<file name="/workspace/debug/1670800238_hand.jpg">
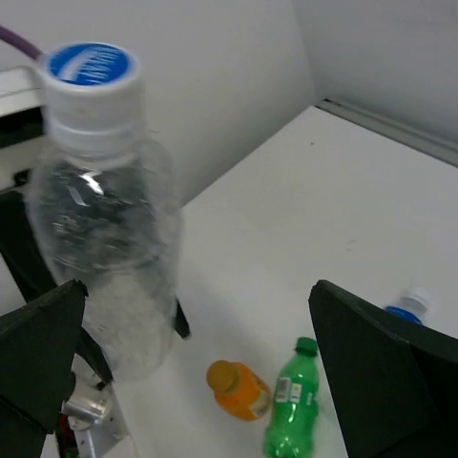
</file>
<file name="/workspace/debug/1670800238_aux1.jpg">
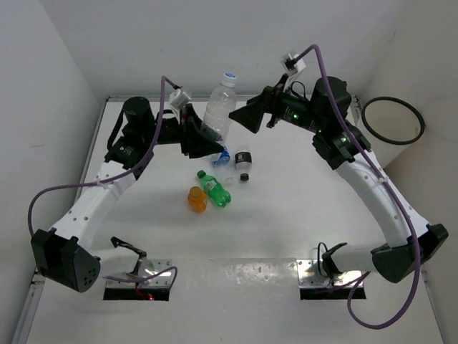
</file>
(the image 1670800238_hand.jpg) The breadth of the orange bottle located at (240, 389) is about 6cm.
